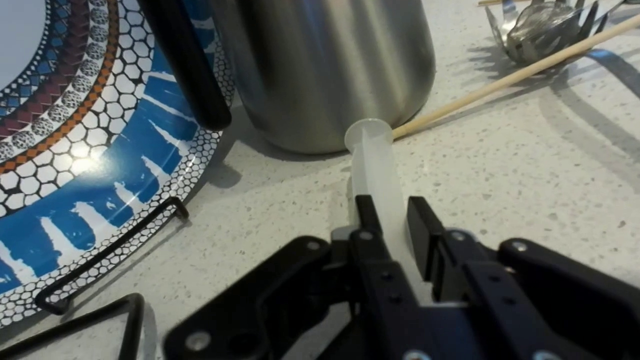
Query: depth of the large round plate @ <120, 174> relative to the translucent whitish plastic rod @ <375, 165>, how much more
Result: ~0.070 metres
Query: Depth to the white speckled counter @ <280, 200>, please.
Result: ~0.250 metres
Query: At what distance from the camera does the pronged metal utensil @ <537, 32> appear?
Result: ~0.240 metres
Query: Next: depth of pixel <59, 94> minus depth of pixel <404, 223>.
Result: ~0.087 metres
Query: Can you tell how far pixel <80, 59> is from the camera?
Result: ~0.260 metres
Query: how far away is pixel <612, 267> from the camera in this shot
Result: ~0.149 metres
